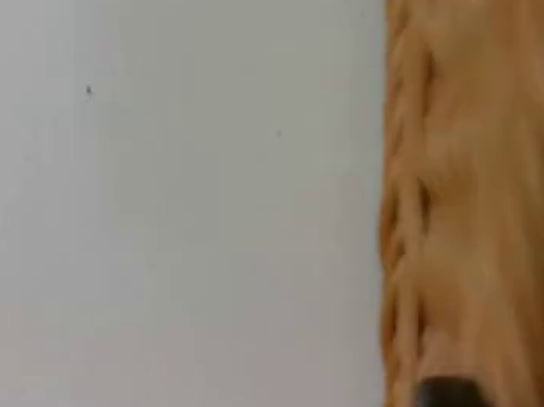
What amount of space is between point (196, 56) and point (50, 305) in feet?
0.17

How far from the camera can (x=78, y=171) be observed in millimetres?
167

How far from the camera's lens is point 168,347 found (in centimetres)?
17.3

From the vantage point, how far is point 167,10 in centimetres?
17.3

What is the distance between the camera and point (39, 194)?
0.17 m

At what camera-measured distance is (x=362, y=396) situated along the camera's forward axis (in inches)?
7.26

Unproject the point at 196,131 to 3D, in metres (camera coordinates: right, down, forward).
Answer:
(-0.014, -0.013, 0.174)

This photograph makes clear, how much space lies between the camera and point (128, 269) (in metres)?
0.17

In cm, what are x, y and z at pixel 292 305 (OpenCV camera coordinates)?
(0.4, 1.9, 18.1)

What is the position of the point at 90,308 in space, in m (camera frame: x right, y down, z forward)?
(-0.032, 0.018, 0.169)

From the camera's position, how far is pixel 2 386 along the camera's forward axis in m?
0.16

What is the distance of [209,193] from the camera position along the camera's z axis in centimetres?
17.5

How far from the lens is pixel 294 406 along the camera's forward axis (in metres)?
0.18

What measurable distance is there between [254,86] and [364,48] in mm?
25

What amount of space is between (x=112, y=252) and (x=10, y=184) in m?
0.02

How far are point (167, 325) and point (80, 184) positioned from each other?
1.17 inches

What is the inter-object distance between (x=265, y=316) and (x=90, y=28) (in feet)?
0.20
